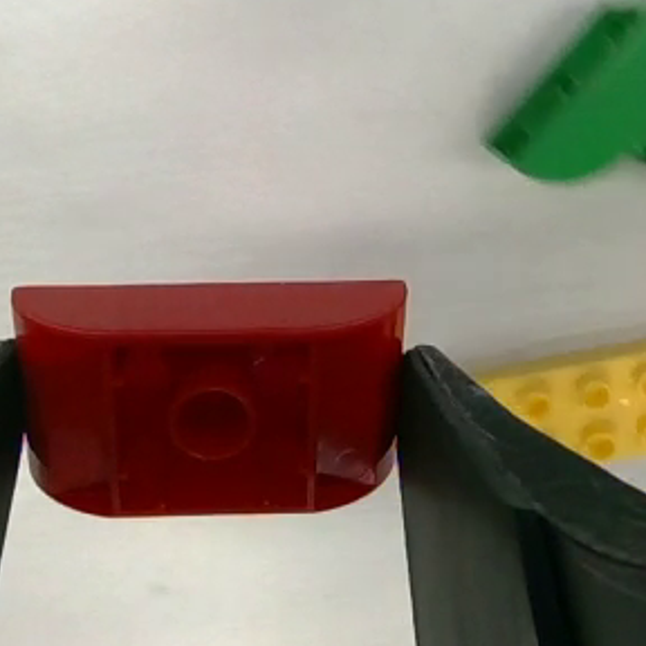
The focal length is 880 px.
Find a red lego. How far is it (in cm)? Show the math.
Pixel: (185, 398)
Edges: (29, 402), (393, 395)
Span in pixels = √((393 - 29)² + (402 - 395)²) = 364 px
Physical span ≈ 5.4 cm
Depth = focal length · physical span / span in pixels = 880 · 5.4 / 364 = 13.1 cm
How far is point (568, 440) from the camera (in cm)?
24.5
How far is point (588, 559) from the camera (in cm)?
6.3
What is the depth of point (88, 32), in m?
0.226
